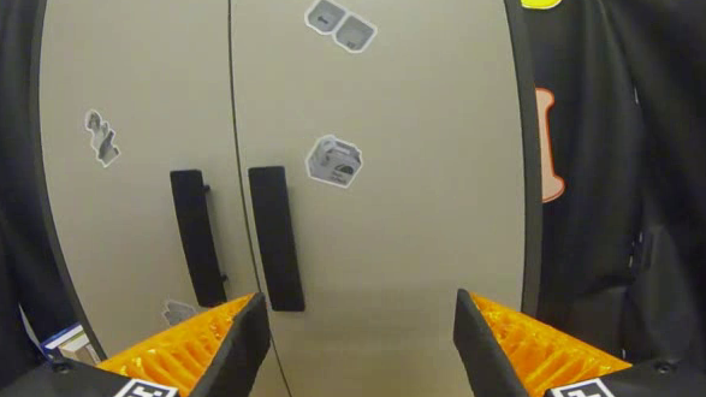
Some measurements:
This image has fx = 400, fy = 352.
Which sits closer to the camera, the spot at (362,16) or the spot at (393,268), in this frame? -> the spot at (362,16)
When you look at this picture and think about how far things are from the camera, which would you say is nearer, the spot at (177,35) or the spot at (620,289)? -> the spot at (177,35)
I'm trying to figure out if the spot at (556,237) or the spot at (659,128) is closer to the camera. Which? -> the spot at (659,128)
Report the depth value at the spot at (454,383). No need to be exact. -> 347 mm
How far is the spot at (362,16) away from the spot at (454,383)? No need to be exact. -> 400 mm
